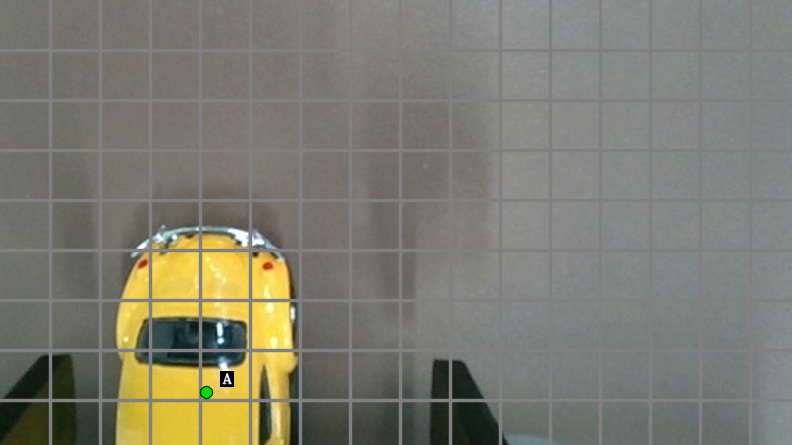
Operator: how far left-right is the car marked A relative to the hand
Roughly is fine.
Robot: Close to 1 cm to the left.
